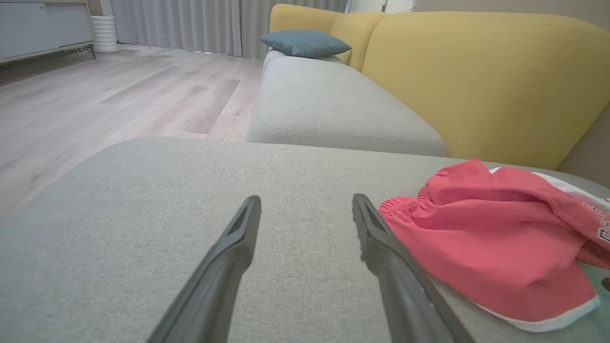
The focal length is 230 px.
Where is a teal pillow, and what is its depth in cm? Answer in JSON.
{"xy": [301, 43], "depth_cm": 147.9}
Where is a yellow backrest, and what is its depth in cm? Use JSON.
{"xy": [501, 74], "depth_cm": 55.0}
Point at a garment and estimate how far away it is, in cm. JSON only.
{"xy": [494, 230], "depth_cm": 21.8}
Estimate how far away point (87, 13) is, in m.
2.038
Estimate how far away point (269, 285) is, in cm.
19.1
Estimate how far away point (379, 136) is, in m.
0.607
